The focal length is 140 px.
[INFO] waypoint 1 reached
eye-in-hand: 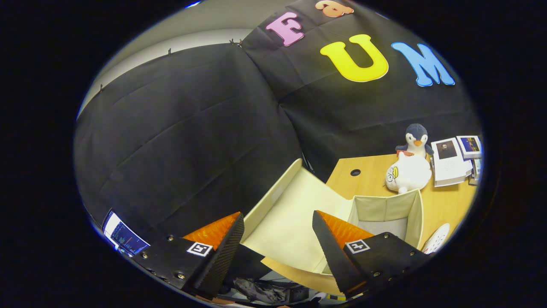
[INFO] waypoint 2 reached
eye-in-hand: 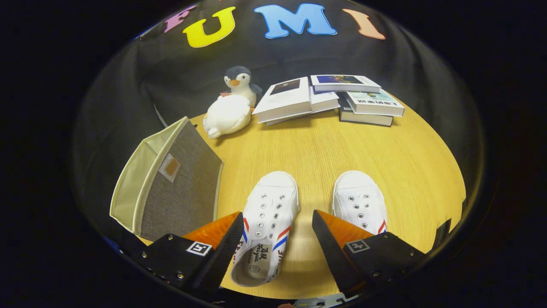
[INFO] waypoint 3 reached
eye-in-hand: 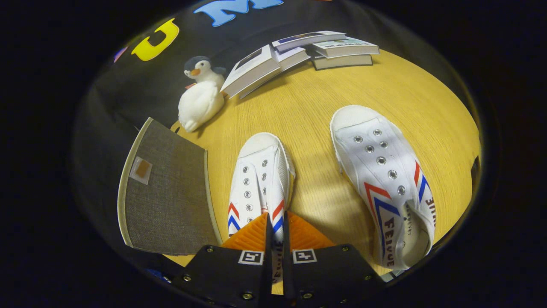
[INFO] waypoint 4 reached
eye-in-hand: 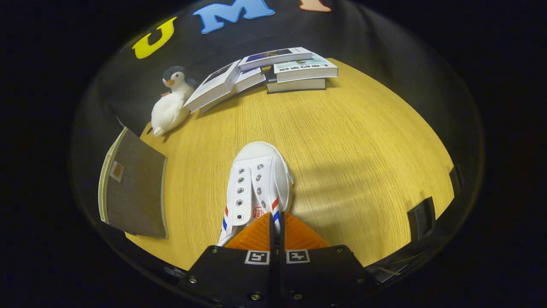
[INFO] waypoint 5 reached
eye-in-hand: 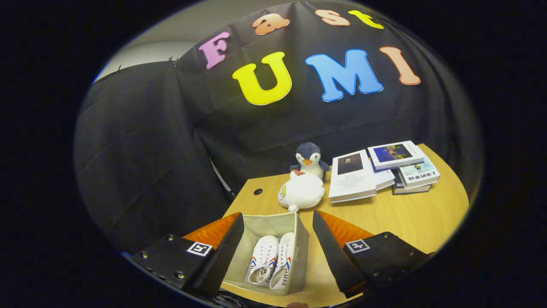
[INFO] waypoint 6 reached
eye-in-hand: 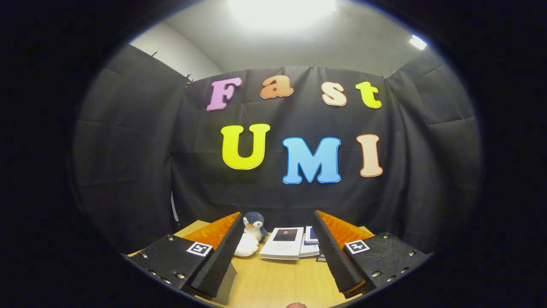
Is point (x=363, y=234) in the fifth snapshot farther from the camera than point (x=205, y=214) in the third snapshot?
nope

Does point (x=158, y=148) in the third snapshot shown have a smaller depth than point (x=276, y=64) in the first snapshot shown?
yep

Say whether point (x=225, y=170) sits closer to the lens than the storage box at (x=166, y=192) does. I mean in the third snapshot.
nope

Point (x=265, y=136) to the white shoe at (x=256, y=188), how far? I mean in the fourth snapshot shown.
5.8 inches

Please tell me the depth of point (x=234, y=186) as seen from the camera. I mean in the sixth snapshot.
34.3 inches

